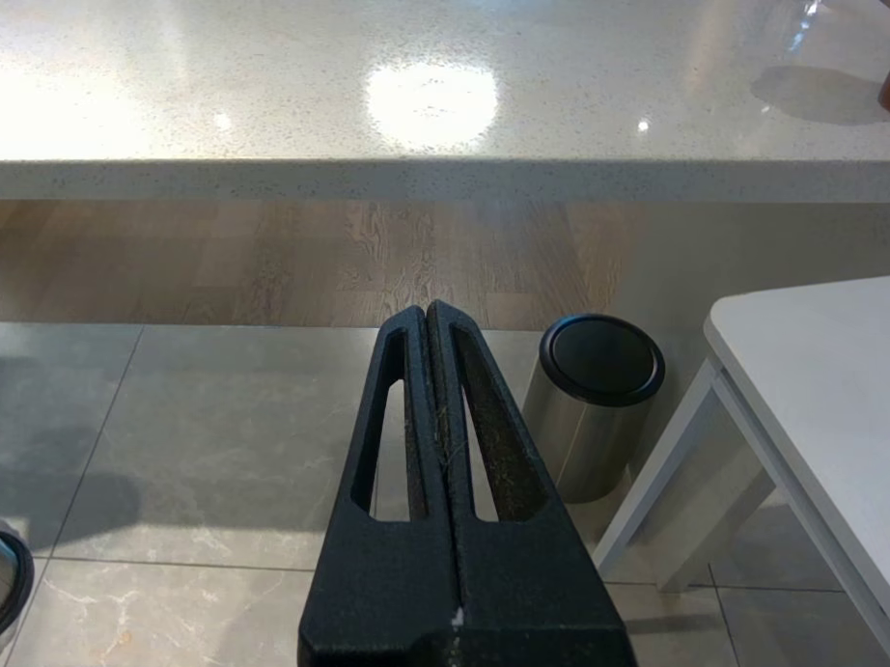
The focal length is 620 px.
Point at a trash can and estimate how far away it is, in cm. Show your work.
Position in the image: (599, 370)
Opposite edges: (529, 385), (641, 429)
Apparent size = √((641 − 529)² + (429 − 385)²) = 120 px
Physical size ≈ 19.4 cm
Distance from the camera = focal length × physical size / apparent size = 620 × 19.4 / 120 = 100.2 cm
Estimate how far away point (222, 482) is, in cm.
121.9
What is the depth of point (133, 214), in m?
1.792
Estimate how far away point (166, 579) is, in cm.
109.6
